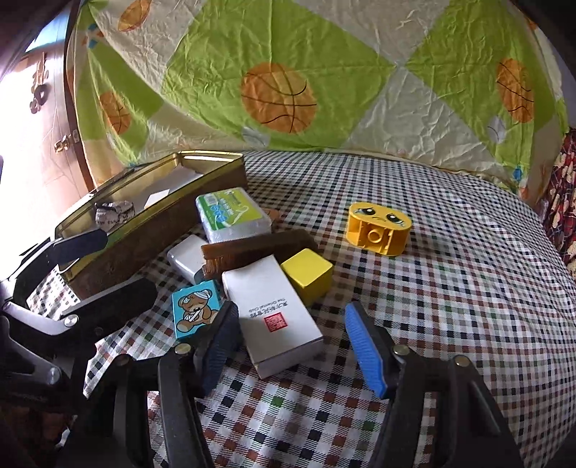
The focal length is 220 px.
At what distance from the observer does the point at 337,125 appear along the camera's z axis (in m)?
0.379

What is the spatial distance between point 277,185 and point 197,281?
208mm

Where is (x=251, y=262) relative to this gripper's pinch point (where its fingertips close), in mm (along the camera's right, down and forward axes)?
(-30, -25, 33)

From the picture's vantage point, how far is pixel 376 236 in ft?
0.635

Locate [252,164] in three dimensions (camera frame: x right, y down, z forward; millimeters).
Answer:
(-74, -160, 402)

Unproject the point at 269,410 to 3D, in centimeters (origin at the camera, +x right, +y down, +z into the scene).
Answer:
(-1.2, 9.2, 9.9)

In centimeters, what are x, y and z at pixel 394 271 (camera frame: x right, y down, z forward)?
(9.0, 2.1, 17.9)

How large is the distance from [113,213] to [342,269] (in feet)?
1.012

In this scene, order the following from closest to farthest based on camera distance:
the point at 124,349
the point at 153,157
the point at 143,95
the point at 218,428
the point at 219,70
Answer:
the point at 218,428, the point at 124,349, the point at 219,70, the point at 143,95, the point at 153,157

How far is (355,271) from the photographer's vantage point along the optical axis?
181mm

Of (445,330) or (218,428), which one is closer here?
(218,428)

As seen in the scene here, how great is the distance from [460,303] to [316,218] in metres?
0.175

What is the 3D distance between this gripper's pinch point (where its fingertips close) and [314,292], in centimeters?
2.9

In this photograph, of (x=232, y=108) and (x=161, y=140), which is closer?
(x=232, y=108)

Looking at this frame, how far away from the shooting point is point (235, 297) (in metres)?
0.133

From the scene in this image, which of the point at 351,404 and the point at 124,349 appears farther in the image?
the point at 124,349

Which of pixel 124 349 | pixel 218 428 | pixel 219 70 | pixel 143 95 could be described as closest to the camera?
pixel 218 428

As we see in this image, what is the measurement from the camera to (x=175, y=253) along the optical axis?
17.9 cm

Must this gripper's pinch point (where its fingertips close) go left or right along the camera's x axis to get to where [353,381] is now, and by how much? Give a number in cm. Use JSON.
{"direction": "right", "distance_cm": 3.6}

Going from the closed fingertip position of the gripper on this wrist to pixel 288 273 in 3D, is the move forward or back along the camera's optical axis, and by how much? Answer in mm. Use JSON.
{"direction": "forward", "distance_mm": 23}

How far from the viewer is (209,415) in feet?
0.312

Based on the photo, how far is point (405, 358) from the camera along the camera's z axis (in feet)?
0.221

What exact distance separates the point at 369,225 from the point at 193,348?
170 mm

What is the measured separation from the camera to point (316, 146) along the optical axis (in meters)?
0.427

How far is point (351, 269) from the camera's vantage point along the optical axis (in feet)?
0.601

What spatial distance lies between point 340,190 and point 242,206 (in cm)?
16.7

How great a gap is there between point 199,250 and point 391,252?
0.173 m
